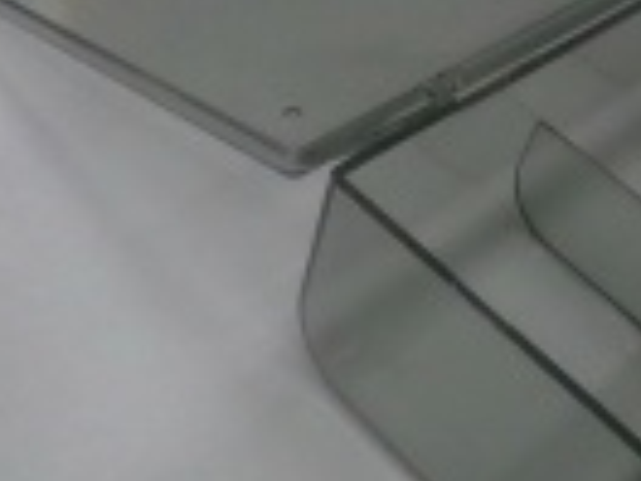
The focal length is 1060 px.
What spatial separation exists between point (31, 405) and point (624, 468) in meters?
0.09

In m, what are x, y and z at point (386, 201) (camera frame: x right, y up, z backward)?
(0.013, 0.008, -0.217)

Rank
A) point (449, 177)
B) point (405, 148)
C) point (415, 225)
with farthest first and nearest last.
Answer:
point (415, 225) → point (449, 177) → point (405, 148)

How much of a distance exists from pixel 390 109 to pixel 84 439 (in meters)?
0.07

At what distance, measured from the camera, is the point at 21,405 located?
17.1 cm

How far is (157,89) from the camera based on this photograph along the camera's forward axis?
182 mm

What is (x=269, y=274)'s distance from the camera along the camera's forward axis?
0.657 ft

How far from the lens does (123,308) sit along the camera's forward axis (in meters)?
0.19

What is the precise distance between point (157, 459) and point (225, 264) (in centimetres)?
4.3

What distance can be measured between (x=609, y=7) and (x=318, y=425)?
0.315 ft

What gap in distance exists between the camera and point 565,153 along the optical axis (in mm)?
210

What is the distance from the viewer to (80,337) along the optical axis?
7.17 inches

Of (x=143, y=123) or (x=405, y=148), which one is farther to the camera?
(x=143, y=123)

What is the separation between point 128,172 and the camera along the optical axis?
209 mm

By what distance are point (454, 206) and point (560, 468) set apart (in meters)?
0.08

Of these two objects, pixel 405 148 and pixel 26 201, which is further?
pixel 26 201

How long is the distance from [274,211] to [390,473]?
0.06 m

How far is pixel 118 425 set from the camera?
17.3cm

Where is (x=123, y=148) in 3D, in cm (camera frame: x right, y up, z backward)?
(-4.0, 1.9, -21.3)

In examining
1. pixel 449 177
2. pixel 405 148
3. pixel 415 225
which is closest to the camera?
pixel 405 148

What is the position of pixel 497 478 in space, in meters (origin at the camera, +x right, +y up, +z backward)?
(0.027, -0.036, -0.160)

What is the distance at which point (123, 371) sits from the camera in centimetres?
18.0
